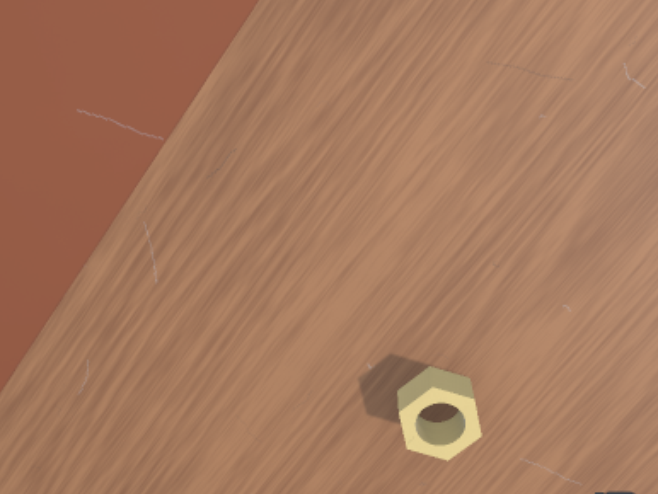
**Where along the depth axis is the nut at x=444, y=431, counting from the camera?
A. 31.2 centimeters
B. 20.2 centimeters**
A

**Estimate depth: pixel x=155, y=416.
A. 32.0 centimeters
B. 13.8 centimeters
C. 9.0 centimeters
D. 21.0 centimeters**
A

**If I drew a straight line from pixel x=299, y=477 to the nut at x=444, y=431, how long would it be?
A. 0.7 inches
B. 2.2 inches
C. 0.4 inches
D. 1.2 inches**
B

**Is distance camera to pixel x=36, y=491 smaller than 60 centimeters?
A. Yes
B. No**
A

